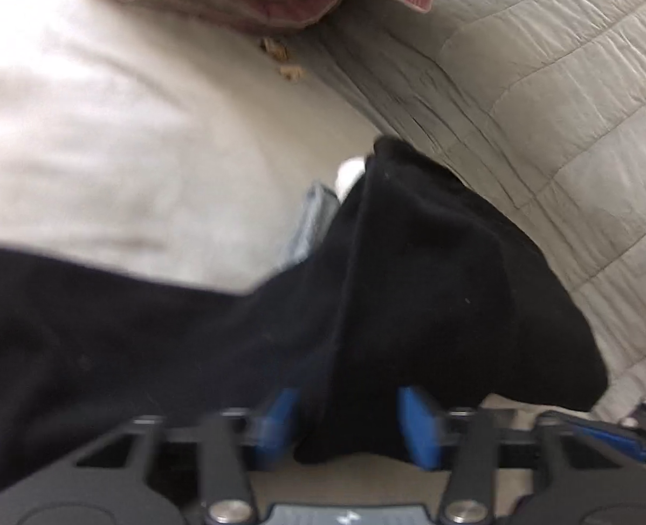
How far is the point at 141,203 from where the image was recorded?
0.771 feet

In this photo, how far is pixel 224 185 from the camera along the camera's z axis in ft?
0.971

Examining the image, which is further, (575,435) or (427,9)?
(427,9)

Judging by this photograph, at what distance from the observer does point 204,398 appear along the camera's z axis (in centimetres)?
15.5

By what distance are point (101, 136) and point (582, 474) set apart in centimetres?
31.1

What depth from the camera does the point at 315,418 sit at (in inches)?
6.14

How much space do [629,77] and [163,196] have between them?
0.648 m

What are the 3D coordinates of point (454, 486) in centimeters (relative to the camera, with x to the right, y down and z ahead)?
(2.4, 4.1, 6.3)

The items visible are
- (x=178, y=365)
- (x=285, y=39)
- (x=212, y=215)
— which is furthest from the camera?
(x=285, y=39)

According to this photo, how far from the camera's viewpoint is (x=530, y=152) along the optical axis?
503 millimetres

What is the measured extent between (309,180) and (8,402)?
311 mm

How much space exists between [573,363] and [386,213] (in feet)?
0.532

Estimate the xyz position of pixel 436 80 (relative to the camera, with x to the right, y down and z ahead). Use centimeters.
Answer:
(17.9, -30.1, 59.4)

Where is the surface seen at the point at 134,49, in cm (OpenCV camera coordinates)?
(-20.6, -23.4, 36.0)

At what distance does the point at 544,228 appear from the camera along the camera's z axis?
0.500 m

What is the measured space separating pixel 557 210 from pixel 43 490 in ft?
1.912

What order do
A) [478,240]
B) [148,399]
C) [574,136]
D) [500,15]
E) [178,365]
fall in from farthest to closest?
[500,15]
[574,136]
[478,240]
[178,365]
[148,399]

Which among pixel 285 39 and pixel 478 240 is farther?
pixel 285 39

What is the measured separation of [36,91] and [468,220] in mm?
319

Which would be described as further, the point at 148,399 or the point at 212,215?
the point at 212,215

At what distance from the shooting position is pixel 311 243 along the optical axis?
262 mm

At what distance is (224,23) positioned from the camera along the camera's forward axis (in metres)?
0.587

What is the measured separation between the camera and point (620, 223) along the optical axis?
1.405 ft
